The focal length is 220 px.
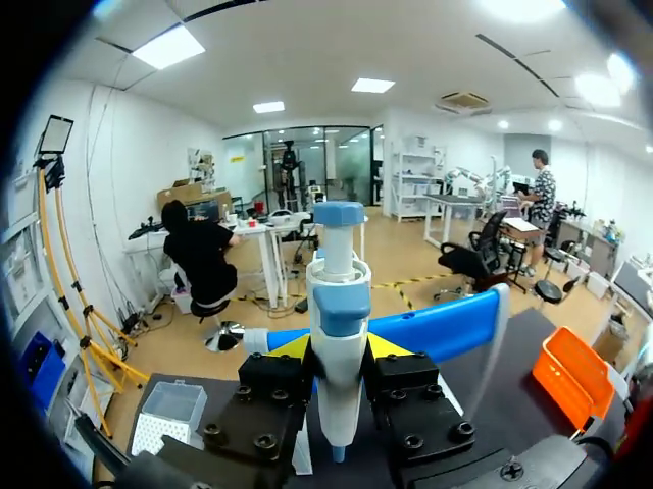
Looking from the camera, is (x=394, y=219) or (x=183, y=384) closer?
(x=183, y=384)

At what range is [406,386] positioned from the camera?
6.7 cm

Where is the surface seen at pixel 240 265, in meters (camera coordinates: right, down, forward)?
(-1.307, 0.138, 2.719)

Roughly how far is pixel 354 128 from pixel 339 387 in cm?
603.3

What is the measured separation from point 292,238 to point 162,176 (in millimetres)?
2268

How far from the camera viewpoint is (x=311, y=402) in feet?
1.14

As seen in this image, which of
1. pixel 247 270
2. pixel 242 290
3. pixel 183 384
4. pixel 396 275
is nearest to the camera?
pixel 183 384

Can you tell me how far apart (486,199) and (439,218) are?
7.495 feet

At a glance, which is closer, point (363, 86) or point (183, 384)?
point (183, 384)

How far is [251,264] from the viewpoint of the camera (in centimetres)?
273.3

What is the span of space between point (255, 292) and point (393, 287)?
1.40 m

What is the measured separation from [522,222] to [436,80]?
2418 mm

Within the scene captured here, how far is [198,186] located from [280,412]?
3.94 metres

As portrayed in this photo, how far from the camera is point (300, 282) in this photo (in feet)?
7.46

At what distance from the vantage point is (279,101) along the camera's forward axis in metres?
3.33

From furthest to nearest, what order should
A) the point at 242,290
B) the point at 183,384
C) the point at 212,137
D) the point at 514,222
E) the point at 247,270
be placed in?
the point at 212,137
the point at 247,270
the point at 242,290
the point at 514,222
the point at 183,384

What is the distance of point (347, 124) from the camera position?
4897 millimetres

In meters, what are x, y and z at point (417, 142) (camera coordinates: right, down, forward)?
(1.687, -2.377, 3.878)

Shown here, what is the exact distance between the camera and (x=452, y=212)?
4.61 m

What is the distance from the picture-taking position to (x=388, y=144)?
4.18 m

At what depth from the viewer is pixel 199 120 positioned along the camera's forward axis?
309.7cm

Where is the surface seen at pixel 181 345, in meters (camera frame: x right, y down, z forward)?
(-1.287, 0.749, 1.328)

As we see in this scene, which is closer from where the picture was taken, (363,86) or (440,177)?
(363,86)
